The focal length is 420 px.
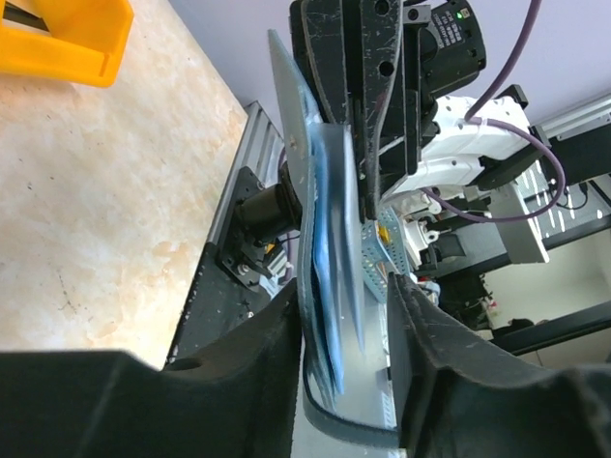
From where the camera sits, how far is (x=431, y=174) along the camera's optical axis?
49.6cm

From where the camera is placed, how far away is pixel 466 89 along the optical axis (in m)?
0.74

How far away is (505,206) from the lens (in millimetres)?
1048

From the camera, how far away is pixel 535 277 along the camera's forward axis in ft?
13.83

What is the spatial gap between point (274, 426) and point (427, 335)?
0.122ft

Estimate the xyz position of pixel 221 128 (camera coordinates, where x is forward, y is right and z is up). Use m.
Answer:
(0.611, -0.117, 0.142)

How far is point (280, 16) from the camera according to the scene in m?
0.67

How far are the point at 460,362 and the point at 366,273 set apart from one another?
838mm

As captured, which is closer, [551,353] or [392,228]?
[392,228]

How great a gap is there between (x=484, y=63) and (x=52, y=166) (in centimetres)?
33.0

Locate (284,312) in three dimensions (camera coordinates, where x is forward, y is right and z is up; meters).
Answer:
(0.108, -0.005, -0.021)

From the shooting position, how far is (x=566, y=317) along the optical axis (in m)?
3.81

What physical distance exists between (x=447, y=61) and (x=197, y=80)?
16.14 inches

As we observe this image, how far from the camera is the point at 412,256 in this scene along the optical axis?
4.779ft

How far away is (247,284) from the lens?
1.614ft

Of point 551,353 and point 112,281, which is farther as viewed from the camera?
point 551,353

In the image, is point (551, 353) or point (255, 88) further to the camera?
point (551, 353)

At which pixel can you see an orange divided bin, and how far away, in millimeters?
(50,42), 311 millimeters
